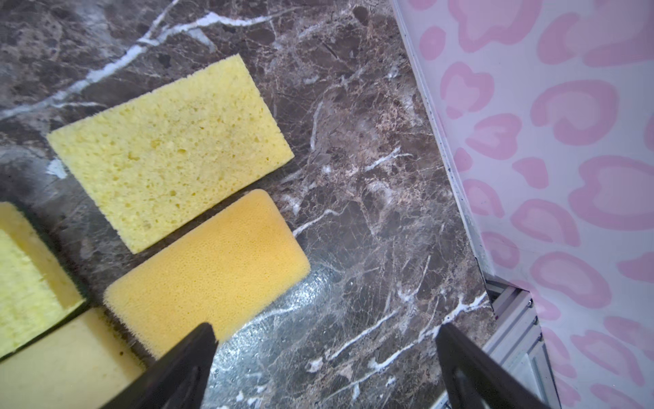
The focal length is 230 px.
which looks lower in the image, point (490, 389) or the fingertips Point (490, 389)
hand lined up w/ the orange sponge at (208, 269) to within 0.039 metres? No
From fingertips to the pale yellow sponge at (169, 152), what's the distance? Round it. 0.14 metres
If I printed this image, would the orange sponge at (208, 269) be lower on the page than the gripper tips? No
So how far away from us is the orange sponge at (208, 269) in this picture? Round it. 0.15 metres
